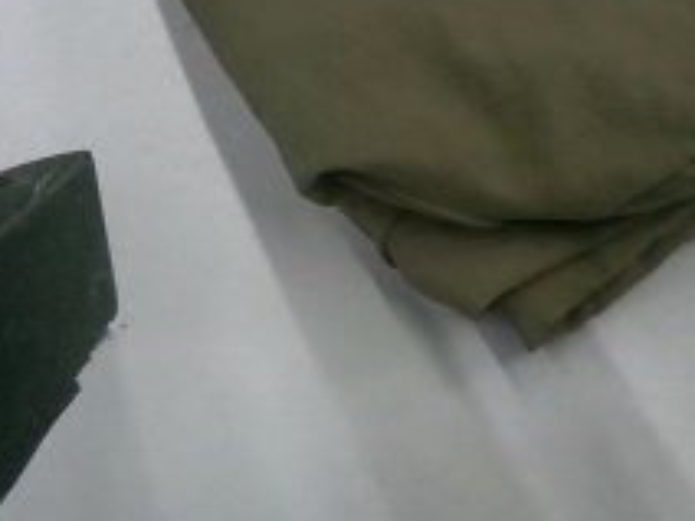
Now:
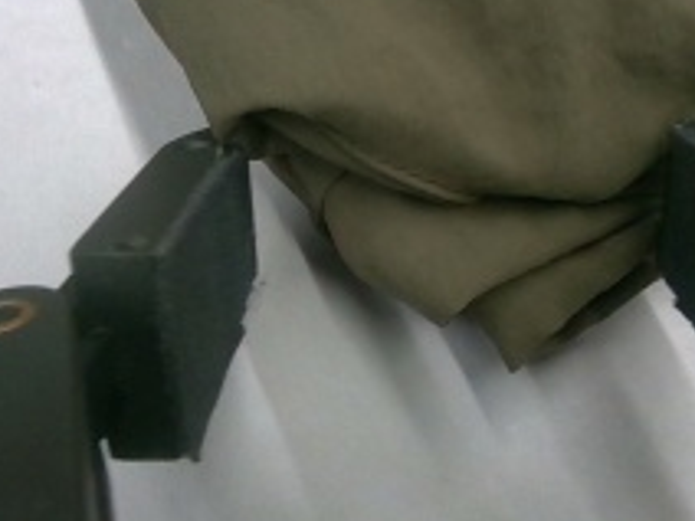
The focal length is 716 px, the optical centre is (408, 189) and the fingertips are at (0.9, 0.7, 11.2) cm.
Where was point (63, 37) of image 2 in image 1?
[190, 134]
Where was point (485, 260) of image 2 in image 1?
[502, 269]
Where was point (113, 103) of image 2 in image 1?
[228, 179]
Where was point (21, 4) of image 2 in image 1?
[158, 113]
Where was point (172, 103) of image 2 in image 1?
[270, 174]
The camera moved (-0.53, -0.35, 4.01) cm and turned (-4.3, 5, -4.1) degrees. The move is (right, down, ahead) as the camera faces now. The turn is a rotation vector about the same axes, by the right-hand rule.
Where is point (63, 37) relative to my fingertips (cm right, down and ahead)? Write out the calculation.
Match in image 1: (190, 134)
Lens distortion: small
Without the rotation = (190, 134) rotated by (4.3, -5, 4.1) degrees = (124, 59)
Shift in x = 124 − 63 = 61 px
Pixels from centre = 124 − 408 = -284 px
Depth = (focal length × move right − pixels from centre × move ahead) ÷ shift = (716 × (-0.53) − (-284) × 4.01) ÷ 61 = (-379.48 − (-1138.84)) ÷ 61 = 759.36 ÷ 61 = 12.4 cm
Right of the camera = (x − centre x) × depth ÷ focal length = (63 − 408) × 12.4 ÷ 716 = -6.0 cm
Down from the camera = (y − centre y) × depth ÷ focal length = (37 − 189) × 12.4 ÷ 716 = -2.6 cm
Offset = (right, down, depth) − fingertips = (-6.0, -2.6, 12.4) − (0.9, 0.7, 11.2) = (-6.9, -3.3, 1.2) cm
Would closing now pinch that exact spot? no
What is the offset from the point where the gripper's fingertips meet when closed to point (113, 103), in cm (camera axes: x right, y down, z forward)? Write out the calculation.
Match in image 1: (228, 179)
Lens distortion: small
Without the rotation = (228, 179) rotated by (4.3, -5, 4.1) degrees = (162, 109)
Shift in x = 162 − 113 = 49 px
Pixels from centre = 162 − 408 = -246 px
Depth = (focal length × move right − pixels from centre × move ahead) ÷ shift = (716 × (-0.53) − (-246) × 4.01) ÷ 49 = (-379.48 − (-986.46)) ÷ 49 = 606.98 ÷ 49 = 12.4 cm
Right of the camera = (x − centre x) × depth ÷ focal length = (113 − 408) × 12.4 ÷ 716 = -5.1 cm
Down from the camera = (y − centre y) × depth ÷ focal length = (103 − 189) × 12.4 ÷ 716 = -1.5 cm
Offset = (right, down, depth) − fingertips = (-5.1, -1.5, 12.4) − (0.9, 0.7, 11.2) = (-6.0, -2.2, 1.2) cm
Would closing now pinch that exact spot? no
